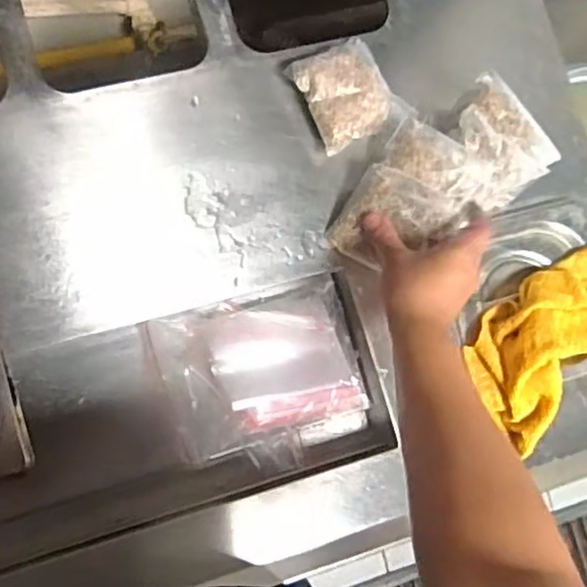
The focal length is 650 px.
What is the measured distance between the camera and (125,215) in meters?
0.564

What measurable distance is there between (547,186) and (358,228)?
0.716 feet

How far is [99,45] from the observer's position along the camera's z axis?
1.180m

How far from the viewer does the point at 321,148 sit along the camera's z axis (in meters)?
0.621

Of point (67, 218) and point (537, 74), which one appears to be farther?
point (537, 74)

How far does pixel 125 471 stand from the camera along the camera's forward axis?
0.557m

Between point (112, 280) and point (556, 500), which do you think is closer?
point (112, 280)

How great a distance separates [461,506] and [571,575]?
6.1 cm

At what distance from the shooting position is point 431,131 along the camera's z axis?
605mm

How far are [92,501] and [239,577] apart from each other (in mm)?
145

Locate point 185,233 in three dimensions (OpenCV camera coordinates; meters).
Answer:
(-0.099, -0.053, 0.578)

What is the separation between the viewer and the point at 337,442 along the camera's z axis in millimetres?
612

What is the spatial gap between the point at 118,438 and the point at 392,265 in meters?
0.278

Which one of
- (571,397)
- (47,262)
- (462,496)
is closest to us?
(462,496)

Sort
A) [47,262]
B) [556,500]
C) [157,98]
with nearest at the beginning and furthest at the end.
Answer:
[47,262] → [157,98] → [556,500]

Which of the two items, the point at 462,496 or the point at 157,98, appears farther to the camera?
the point at 157,98

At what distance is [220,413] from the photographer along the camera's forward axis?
561 mm

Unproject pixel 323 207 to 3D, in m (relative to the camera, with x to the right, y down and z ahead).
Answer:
(0.024, -0.077, 0.611)

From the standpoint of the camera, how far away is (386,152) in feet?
2.005

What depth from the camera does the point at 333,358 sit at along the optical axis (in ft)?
1.929

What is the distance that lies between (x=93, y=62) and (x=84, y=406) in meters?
0.877

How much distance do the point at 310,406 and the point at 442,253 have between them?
0.169 metres

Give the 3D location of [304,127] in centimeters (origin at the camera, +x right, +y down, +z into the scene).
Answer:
(0.6, -15.2, 61.5)
